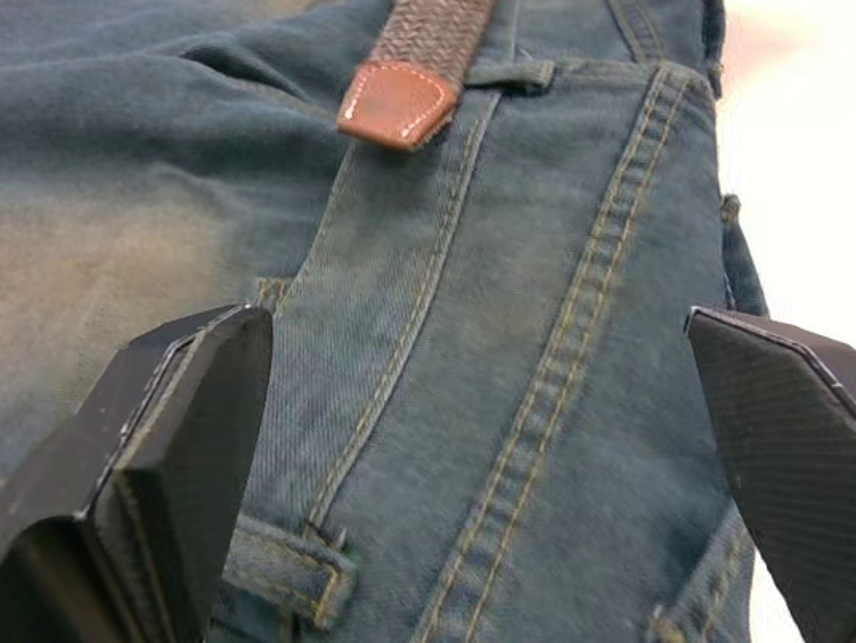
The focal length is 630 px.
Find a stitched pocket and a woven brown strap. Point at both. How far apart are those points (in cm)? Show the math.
Stitched pocket: pixel (698, 635), depth ≈ 11.6 cm
Woven brown strap: pixel (405, 91), depth ≈ 17.3 cm
Offset in the image plane ≈ 13.4 cm
Depth offset = 17.3 - 11.6 = 5.7 cm
Distance = sqrt(offset in the image plane^2 + depth offset^2) = sqrt(13.4^2 + 5.7^2) = 14.6 cm
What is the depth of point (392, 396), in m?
0.145
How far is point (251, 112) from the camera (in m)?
0.177
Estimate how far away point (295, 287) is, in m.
0.162
